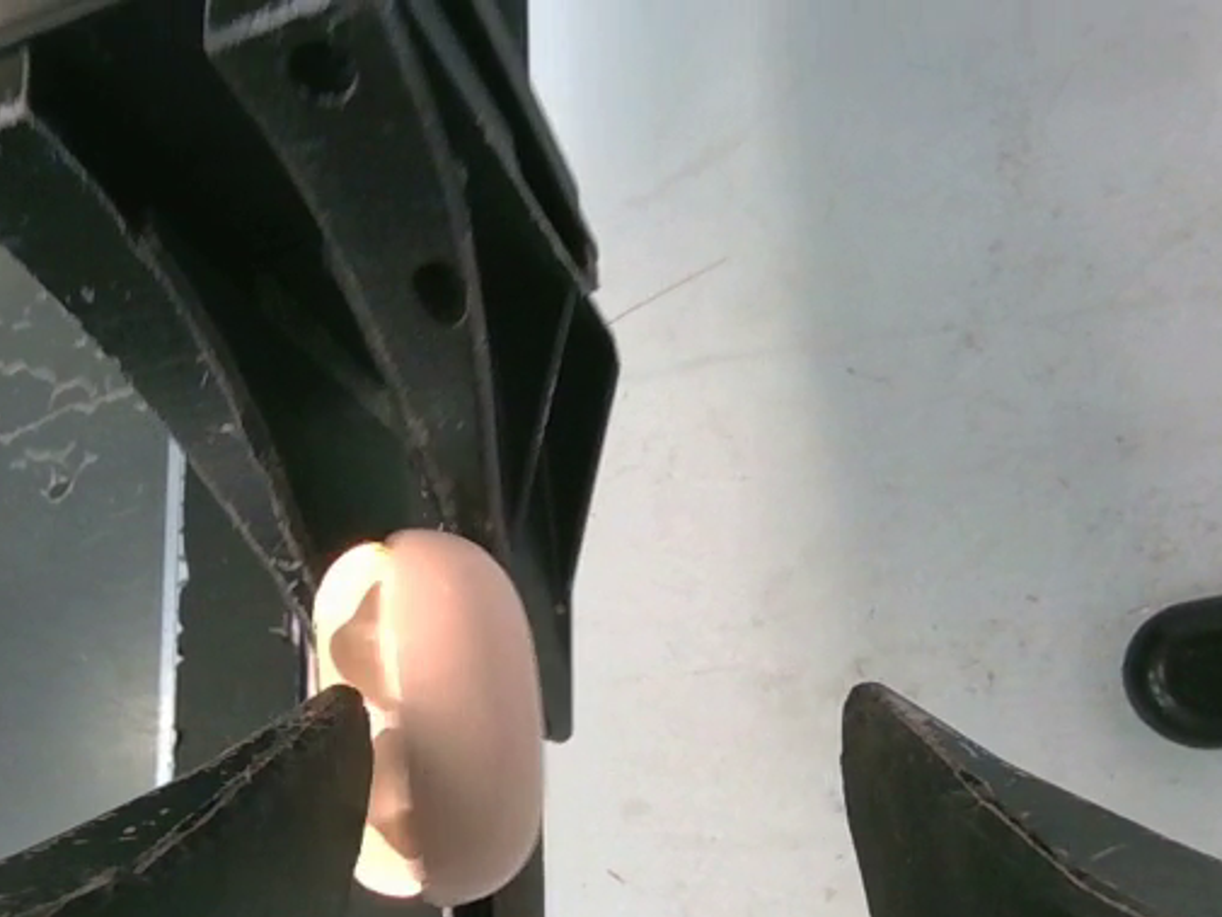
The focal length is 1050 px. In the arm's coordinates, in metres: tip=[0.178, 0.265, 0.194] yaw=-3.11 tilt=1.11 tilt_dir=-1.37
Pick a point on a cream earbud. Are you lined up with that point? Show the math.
Cream earbud: pixel (422, 639)
Where the gripper would land, going straight down: (815, 751)
Gap right in the picture ≈ -0.025 m
Gap up in the picture ≈ 0.011 m
Picture right, in the arm's axes = (cos(yaw), sin(yaw)) = (cos(-3.11), sin(-3.11)) = (-1.000, -0.032)
Picture up, in the arm's axes = (-sin(yaw), cos(yaw)) = (0.032, -1.000)
Move = gap right * picture right + gap up * picture up = -0.025 * (-1.000, -0.032) + 0.011 * (0.032, -1.000) = (0.025, -0.010) m
Target = tip + move = (0.178, 0.265) + (0.025, -0.010) = (0.203, 0.255) m
Distance to move = sqrt(0.025^2 + (-0.010)^2) = 0.027 m
Lined up (within 0.02 m)? 0.027 >= 0.02, so no
